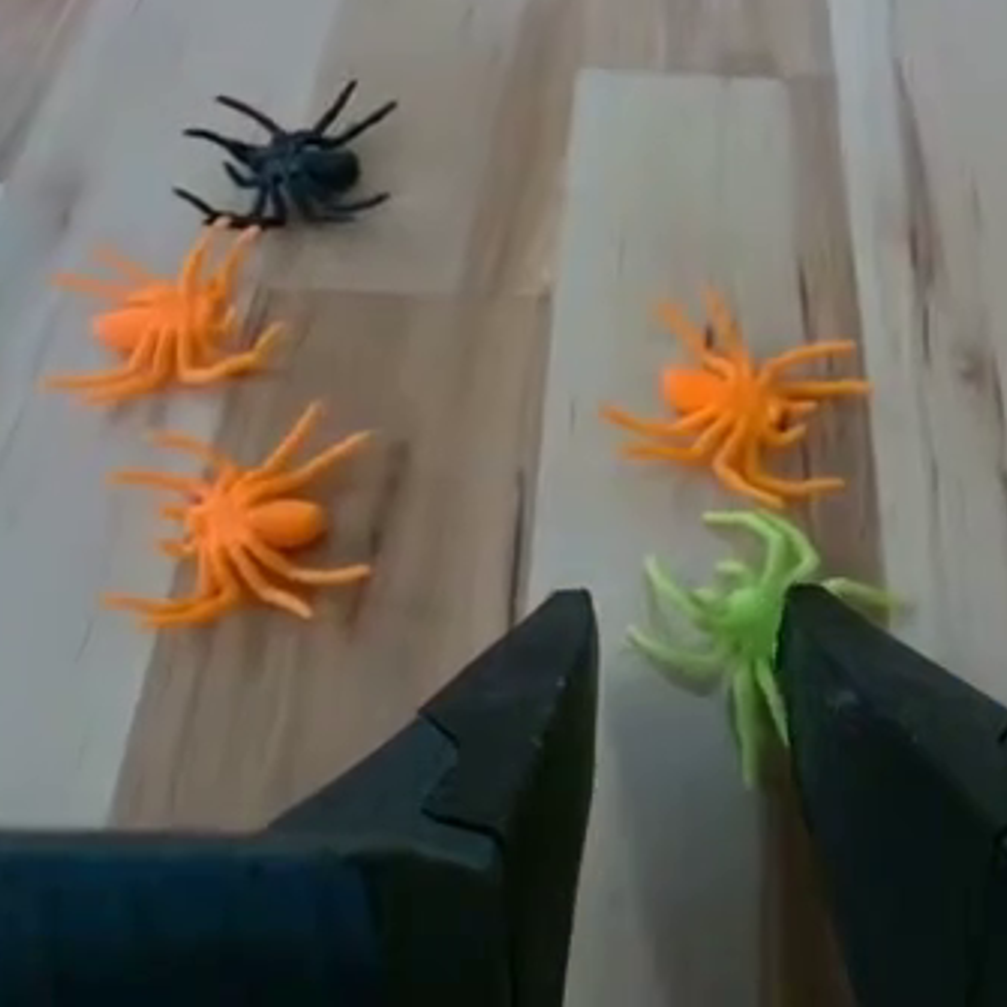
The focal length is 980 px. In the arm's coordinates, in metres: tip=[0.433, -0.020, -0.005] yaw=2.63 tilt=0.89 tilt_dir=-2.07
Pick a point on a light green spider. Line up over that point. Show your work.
Light green spider: pixel (740, 602)
Where the gripper would land: (696, 664)
Offset right in the picture ≈ 0.006 m
Offset up in the picture ≈ 0.008 m
Picture right, in the arm's axes = (cos(yaw), sin(yaw)) = (cos(2.63), sin(2.63)) = (-0.872, 0.490)
Picture up, in the arm's axes = (-sin(yaw), cos(yaw)) = (-0.490, -0.872)
Move = offset right × picture right + offset up × picture up = 0.006 × (-0.872, 0.490) + 0.008 × (-0.490, -0.872) = (-0.009, -0.004) m
Goal = tip + move = (0.433, -0.020) + (-0.009, -0.004) = (0.424, -0.024) m
Length of the move = √((-0.009)² + (-0.004)²) = 0.010 m
Lined up to begin with (within 0.02 m)? 0.010 < 0.02, so yes
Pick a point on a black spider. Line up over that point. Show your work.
Black spider: pixel (284, 169)
Where the gripper would land: (696, 664)
Offset right in the picture ≈ -0.061 m
Offset up in the picture ≈ 0.077 m
Picture right, in the arm's axes = (cos(yaw), sin(yaw)) = (cos(2.63), sin(2.63)) = (-0.872, 0.490)
Picture up, in the arm's axes = (-sin(yaw), cos(yaw)) = (-0.490, -0.872)
Move = offset right × picture right + offset up × picture up = -0.061 × (-0.872, 0.490) + 0.077 × (-0.490, -0.872) = (0.015, -0.097) m
Goal = tip + move = (0.433, -0.020) + (0.015, -0.097) = (0.448, -0.117) m
Length of the move = √(0.015² + (-0.097)²) = 0.098 m
Lined up to begin with (within 0.02 m)? 0.098 ≥ 0.02, so no
